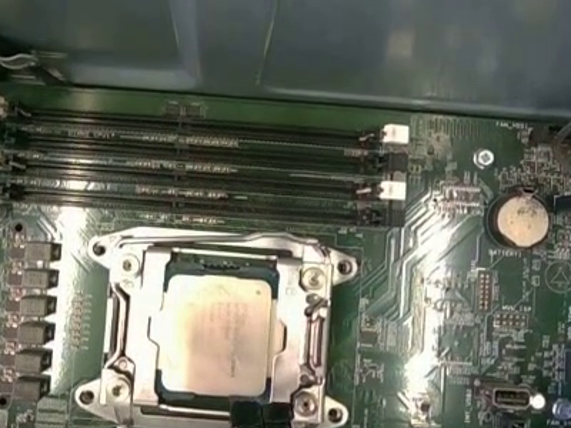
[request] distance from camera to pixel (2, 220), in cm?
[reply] Roughly 20.7 centimeters
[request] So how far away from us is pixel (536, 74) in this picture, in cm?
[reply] Roughly 18.6 centimeters
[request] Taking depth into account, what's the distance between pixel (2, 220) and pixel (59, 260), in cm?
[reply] Roughly 2.7 centimeters
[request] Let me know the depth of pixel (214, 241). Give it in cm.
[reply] Roughly 21.2 centimeters
